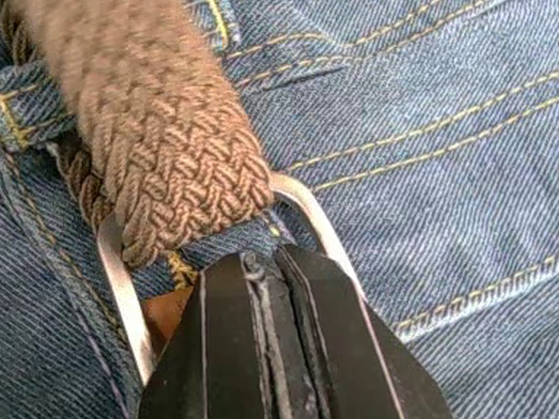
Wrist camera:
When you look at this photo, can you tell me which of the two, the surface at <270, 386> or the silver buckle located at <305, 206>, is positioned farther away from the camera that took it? The silver buckle located at <305, 206>.
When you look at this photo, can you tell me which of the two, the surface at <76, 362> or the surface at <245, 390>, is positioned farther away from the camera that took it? The surface at <76, 362>.
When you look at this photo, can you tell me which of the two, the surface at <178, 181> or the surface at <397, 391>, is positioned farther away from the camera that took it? The surface at <178, 181>.
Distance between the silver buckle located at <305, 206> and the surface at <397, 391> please 2.0 inches.
